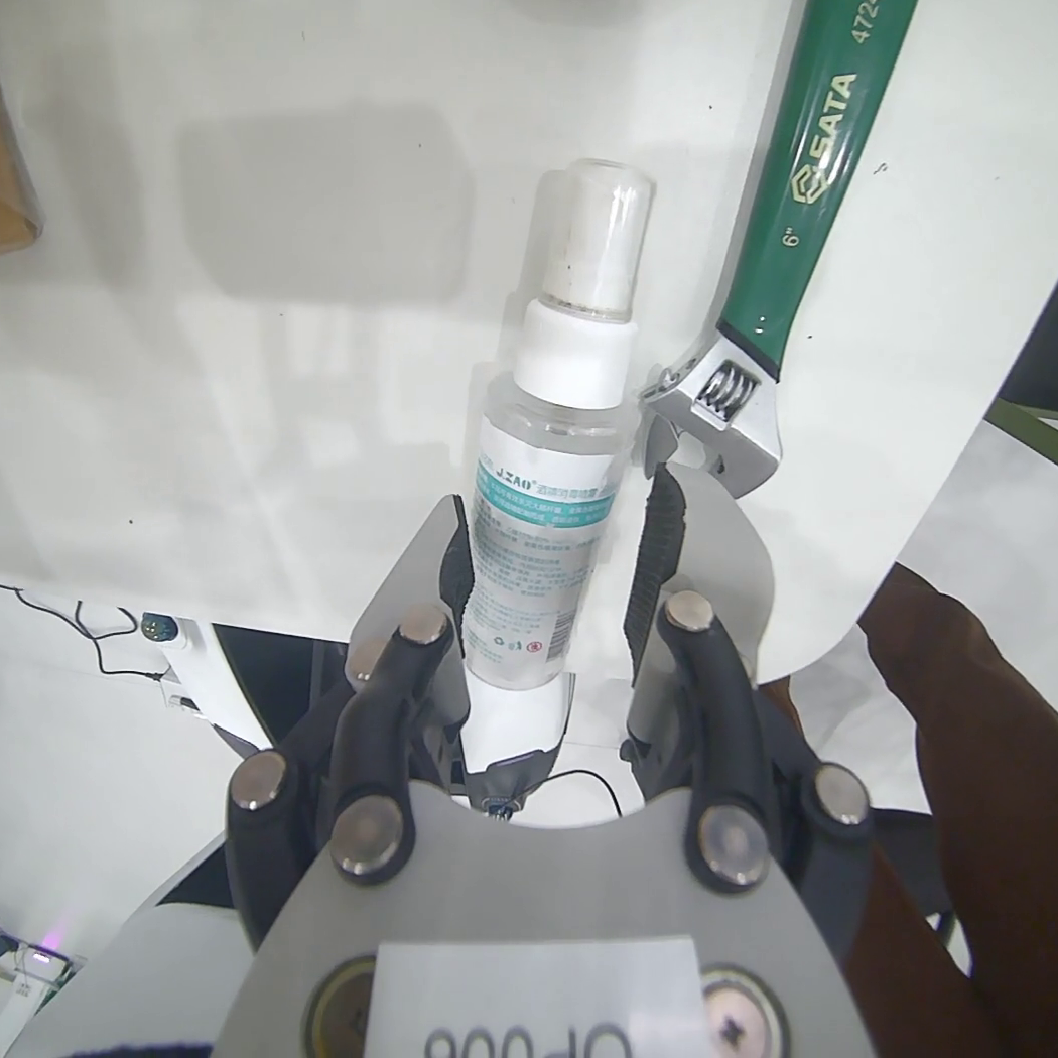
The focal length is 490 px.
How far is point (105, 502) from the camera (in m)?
0.18
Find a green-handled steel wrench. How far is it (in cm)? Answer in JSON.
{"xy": [720, 394], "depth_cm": 12.8}
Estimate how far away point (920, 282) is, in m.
0.12
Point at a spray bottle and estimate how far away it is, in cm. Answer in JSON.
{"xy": [559, 424], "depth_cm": 11.1}
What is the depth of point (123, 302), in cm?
13.6
